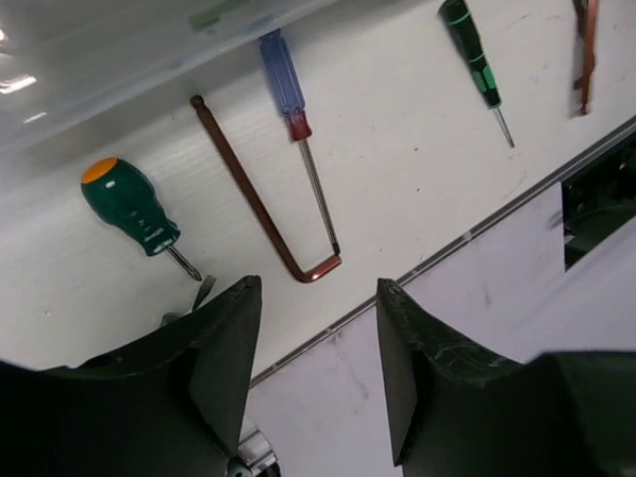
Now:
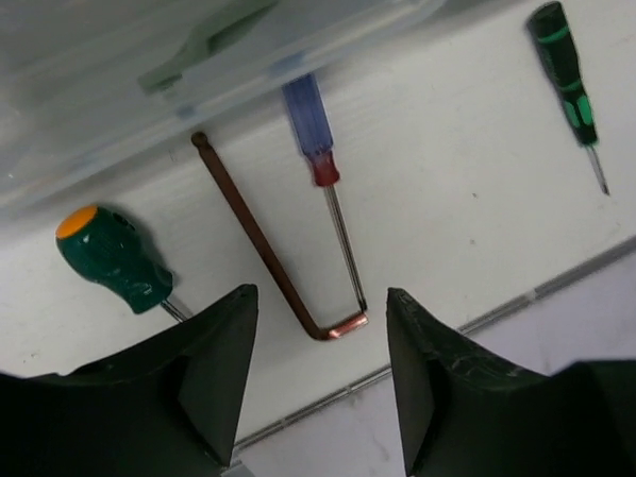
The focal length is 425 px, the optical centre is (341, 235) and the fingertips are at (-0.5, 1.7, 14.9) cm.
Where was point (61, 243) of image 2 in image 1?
[85, 188]
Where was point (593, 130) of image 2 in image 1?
[497, 93]
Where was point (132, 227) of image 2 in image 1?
[146, 177]
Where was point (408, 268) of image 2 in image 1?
[370, 213]
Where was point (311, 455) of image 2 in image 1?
[301, 398]
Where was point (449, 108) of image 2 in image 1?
[390, 78]
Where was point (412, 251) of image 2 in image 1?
[372, 198]
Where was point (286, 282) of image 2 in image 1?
[274, 230]
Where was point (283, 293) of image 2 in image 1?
[272, 241]
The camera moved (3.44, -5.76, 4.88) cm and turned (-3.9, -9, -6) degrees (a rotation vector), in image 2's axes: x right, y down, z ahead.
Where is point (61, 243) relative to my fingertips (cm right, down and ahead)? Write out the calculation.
Match in image 1: (85, 188)
Lens distortion: small
With the camera's turn undone = (85, 188) rotated by (3.9, 9, 6) degrees = (174, 142)
Disparity in x = 174 − 61 = 113 px
Pixels from centre = 174 − 341 = -167 px
Depth = (focal length × move right − pixels from centre × move ahead) / disparity = (425 × 3.44 − (-167) × 4.88) / 113 = (1462 − (-814.96)) / 113 = 2276.96 / 113 = 20.2 cm
Right of the camera ≈ -13.6 cm
Down from the camera ≈ 0.4 cm
From the fingertips = (right, down, depth) − fingertips = (-13.6, 0.4, 20.2) − (-0.5, 1.7, 14.9) = (-13.1, -1.3, 5.3) cm
Would closing now pinch that exact spot? no
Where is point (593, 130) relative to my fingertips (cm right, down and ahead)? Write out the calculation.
Match in image 1: (497, 93)
Lens distortion: small
With the camera's turn undone = (497, 93) rotated by (3.9, 9, 6) degrees = (601, 70)
Disparity in y = 70 − 130 = -60 px
Pixels from centre = 70 − 235 = -165 px
Depth = (focal length × move down − pixels from centre × move ahead) / disparity = (425 × (-5.76) − (-165) × 4.88) / (-60) = (-2448 − (-805.2)) / (-60) = -1642.8 / (-60) = 27.4 cm
Right of the camera = (x − centre x) × depth / focal length = (593 − 341) × 27.4 / 425 = 16.2 cm
Down from the camera = (y − centre y) × depth / focal length = (130 − 235) × 27.4 / 425 = -6.8 cm
From the fingertips = (right, down, depth) − fingertips = (16.2, -6.8, 27.4) − (-0.5, 1.7, 14.9) = (16.7, -8.5, 12.5) cm
Would closing now pinch that exact spot? no
